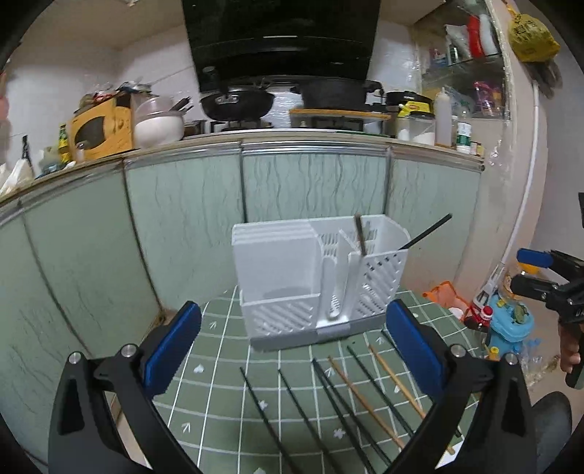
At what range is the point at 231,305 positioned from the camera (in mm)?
419

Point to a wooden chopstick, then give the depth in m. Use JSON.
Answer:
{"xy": [361, 233], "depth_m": 0.239}

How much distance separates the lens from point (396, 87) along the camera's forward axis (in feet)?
3.111

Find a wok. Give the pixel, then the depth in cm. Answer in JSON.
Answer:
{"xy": [237, 104], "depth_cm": 70.2}

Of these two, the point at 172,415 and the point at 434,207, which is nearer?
the point at 172,415

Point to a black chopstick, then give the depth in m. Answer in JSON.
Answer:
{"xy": [425, 233], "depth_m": 0.265}

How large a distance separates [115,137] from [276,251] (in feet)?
3.279

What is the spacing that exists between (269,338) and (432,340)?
0.895ft

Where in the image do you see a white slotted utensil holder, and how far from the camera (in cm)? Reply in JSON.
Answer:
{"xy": [317, 276], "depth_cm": 28.3}

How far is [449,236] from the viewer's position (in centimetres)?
71.5

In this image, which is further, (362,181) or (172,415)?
(362,181)

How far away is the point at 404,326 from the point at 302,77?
1.226 metres

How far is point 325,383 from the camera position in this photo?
0.879 feet

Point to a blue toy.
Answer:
(511,324)

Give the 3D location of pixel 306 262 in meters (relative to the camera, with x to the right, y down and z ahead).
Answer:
(0.019, 0.025, 0.282)

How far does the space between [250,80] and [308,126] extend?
0.326 m

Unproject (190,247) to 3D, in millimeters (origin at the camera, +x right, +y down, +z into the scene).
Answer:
(-356, 17, 737)

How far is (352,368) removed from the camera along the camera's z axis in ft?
0.948

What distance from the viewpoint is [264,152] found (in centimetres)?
61.0

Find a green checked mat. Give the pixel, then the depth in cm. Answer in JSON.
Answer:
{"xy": [218, 382], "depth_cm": 26.3}

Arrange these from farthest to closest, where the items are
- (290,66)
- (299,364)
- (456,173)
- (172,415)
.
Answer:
(290,66) > (456,173) > (299,364) > (172,415)

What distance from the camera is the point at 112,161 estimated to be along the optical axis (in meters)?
0.542

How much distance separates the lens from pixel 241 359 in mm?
306
